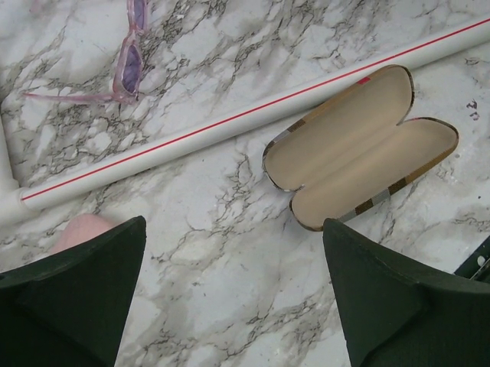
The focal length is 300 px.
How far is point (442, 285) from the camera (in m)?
0.07
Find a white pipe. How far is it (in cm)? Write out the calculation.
Location: (296, 99)
Opposite edges: (240, 108), (249, 130)
Apparent size = √((249 − 240)² + (130 − 108)²) = 24 px
Real size ≈ 2.3 cm
Depth = focal length × real size ÷ apparent size = 300 × 2.3 ÷ 24 = 28.8 cm
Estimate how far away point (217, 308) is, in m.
0.30
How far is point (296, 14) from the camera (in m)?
0.33
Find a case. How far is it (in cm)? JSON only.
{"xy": [353, 152], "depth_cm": 30.4}
